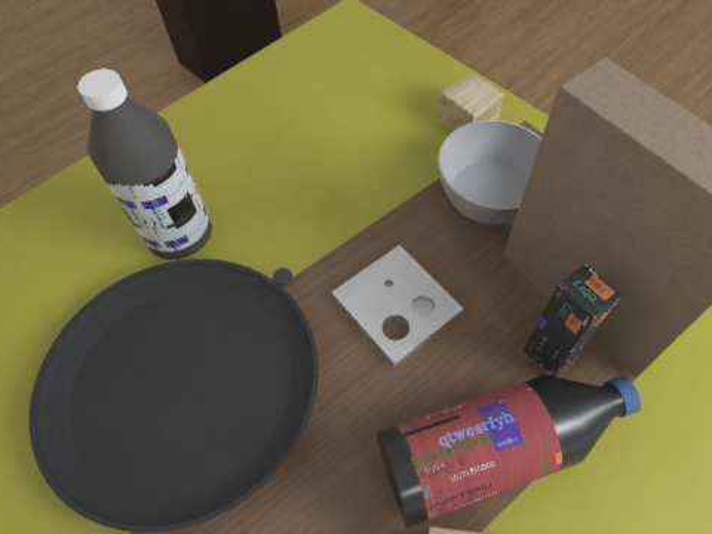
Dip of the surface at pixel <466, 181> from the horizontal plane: 0°
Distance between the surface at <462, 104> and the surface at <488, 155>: 6.1 cm
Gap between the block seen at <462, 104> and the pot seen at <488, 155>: 1.6 cm
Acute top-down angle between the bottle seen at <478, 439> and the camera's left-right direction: 17°
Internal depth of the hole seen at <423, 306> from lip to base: 0.6 cm
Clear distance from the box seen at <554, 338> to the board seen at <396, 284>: 6.3 cm
